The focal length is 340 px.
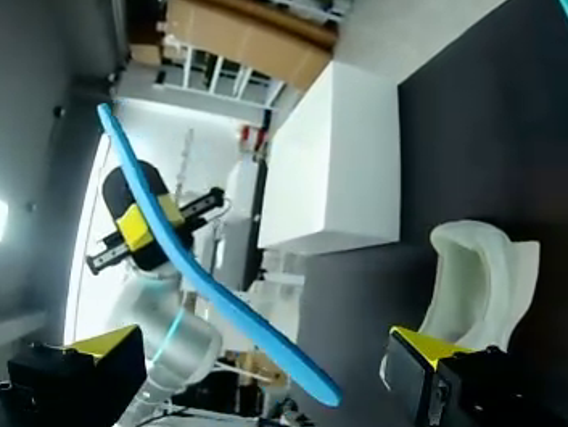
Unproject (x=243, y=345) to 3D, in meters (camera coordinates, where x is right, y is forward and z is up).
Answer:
(-0.449, 3.673, -1.507)

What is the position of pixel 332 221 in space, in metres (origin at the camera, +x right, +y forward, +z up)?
(0.071, 0.497, -0.012)

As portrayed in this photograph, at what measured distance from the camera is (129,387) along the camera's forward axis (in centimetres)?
9.9

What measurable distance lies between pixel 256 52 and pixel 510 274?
3630 millimetres

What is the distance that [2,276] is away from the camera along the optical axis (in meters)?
3.221

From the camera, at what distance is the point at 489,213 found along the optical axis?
36.2cm

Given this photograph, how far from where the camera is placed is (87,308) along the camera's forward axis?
4.229 metres

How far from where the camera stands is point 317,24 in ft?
10.437

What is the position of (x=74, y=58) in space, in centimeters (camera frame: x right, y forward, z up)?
(-305.0, 395.4, 228.8)

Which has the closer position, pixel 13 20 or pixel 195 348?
pixel 195 348

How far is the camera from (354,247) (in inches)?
25.63

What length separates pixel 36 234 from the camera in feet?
13.370

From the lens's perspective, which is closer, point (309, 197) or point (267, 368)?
point (309, 197)

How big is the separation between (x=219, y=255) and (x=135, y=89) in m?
3.738

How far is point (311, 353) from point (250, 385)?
2.015 meters

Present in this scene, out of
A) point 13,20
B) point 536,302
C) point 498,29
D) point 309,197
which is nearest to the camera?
point 536,302

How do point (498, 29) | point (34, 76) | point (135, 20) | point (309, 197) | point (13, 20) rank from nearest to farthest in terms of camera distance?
point (498, 29) < point (309, 197) < point (13, 20) < point (34, 76) < point (135, 20)

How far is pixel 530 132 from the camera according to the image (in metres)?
0.311

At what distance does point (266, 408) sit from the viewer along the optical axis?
2.191m

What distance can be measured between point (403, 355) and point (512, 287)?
0.255 meters

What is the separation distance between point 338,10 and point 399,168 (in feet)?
10.228

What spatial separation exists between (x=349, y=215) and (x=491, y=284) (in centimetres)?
27.1

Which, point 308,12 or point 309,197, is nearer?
point 309,197
